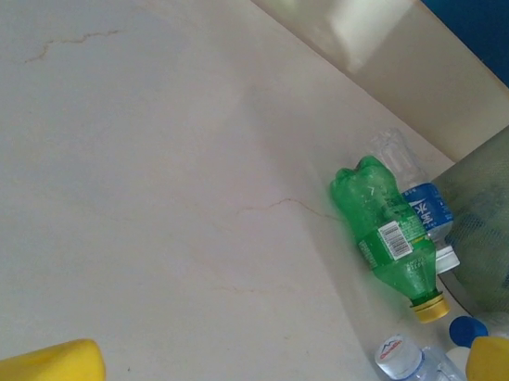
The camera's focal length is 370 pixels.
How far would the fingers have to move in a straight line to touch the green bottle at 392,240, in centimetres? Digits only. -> 24.4
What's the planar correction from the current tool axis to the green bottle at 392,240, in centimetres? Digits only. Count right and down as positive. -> 9.6, 8.0
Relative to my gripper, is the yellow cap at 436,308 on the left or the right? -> right
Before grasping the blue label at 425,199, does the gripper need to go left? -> no
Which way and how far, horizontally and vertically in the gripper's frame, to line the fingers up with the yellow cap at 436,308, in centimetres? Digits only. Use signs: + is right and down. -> 13.5, 13.3
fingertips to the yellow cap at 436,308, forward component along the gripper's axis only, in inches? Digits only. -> 7.3
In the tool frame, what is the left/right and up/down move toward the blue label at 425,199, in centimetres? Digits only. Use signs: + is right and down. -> 14.3, 6.6
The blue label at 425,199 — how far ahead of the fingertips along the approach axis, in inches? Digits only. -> 10.6
